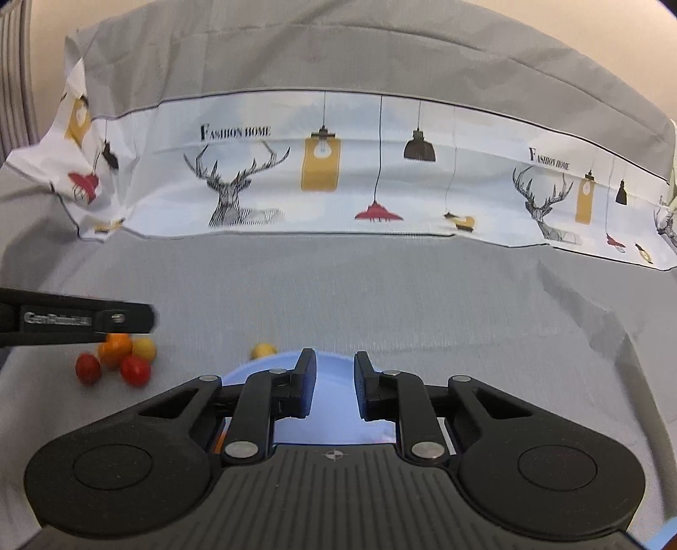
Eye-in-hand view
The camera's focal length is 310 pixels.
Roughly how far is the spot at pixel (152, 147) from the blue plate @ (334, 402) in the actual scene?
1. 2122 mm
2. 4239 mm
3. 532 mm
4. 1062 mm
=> 3
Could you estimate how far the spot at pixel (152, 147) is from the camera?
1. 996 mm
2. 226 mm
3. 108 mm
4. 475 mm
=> 4
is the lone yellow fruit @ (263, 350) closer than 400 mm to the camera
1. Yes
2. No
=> 1
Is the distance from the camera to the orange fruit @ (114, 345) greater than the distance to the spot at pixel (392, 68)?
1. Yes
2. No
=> 2
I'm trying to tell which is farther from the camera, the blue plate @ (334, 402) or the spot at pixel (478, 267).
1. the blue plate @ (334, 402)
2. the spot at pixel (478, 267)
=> 2
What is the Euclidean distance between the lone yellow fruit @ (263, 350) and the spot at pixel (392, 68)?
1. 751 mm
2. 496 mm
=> 2
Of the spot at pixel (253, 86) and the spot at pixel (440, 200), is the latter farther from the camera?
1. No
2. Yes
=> 2
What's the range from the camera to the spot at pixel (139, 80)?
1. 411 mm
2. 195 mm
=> 1
